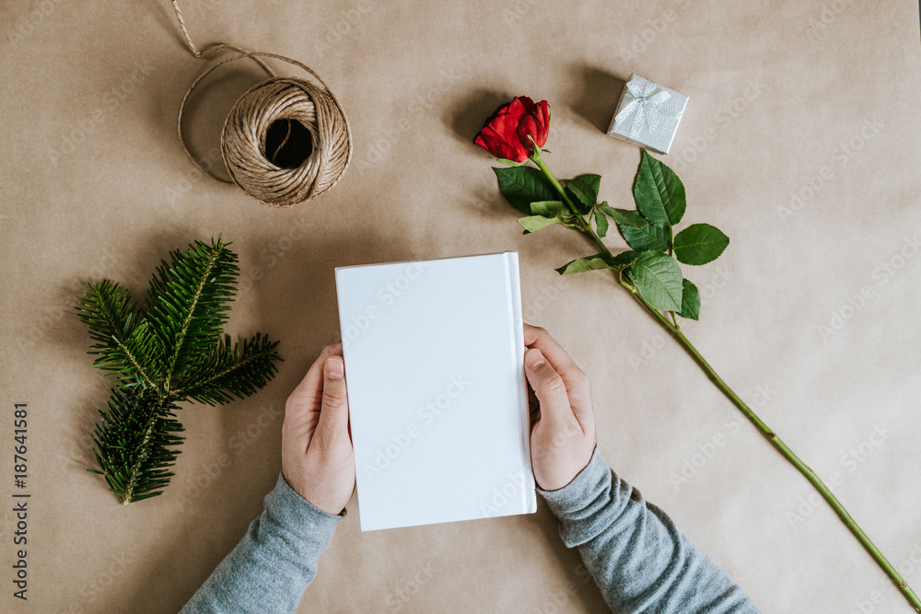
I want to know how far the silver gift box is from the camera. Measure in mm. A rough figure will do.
581 millimetres.
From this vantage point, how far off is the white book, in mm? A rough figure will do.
465 millimetres, roughly.
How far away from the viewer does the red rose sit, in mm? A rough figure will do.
Its depth is about 544 millimetres.
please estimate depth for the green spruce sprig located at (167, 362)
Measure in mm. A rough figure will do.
Around 528 millimetres.
